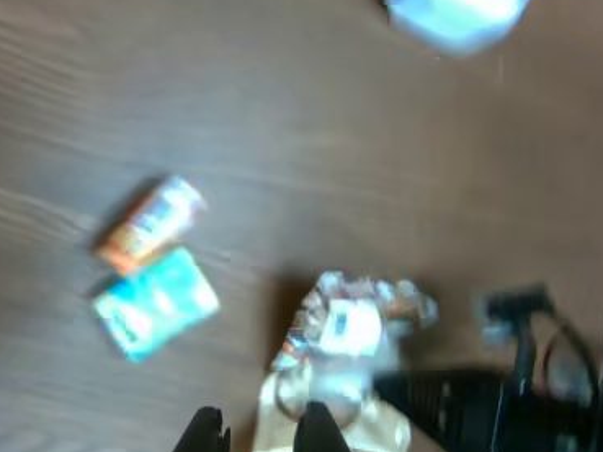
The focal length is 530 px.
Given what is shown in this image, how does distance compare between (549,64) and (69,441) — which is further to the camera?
(549,64)

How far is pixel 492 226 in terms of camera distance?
1.725 feet

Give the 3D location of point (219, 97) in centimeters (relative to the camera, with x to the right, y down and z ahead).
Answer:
(-6.3, -9.8, 40.5)

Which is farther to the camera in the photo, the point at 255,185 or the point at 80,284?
the point at 255,185

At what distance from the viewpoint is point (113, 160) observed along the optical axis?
370mm

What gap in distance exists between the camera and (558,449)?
359 millimetres

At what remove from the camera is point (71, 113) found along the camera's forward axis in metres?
0.36

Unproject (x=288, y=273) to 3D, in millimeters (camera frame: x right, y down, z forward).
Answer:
(-12, 39, 433)

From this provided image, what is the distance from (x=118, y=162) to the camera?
371 millimetres

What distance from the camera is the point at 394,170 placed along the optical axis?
476 millimetres

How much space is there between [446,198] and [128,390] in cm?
32.2

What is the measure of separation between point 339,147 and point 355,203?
49 millimetres

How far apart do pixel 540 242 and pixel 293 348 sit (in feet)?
0.94

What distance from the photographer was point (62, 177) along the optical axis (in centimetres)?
35.5

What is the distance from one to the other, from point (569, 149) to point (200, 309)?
16.22 inches

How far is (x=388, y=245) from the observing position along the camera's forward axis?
0.47 metres

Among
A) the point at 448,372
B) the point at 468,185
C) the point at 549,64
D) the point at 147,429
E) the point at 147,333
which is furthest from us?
the point at 549,64
